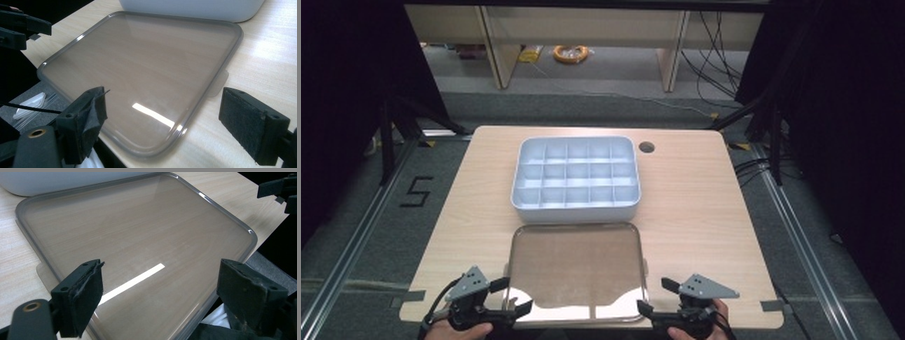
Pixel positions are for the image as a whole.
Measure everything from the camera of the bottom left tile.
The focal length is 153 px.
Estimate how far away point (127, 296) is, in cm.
15.2
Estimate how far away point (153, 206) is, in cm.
26.0
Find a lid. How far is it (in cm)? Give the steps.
Location: (136, 252)
Edges: (50, 194), (207, 309)
Size in pixels = sqrt((207 - 50)^2 + (309 - 194)^2) = 195 px
Actual size ≈ 25.3 cm
Depth = focal length * actual size / size in pixels = 153 * 25.3 / 195 = 19.9 cm
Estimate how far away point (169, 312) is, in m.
0.155
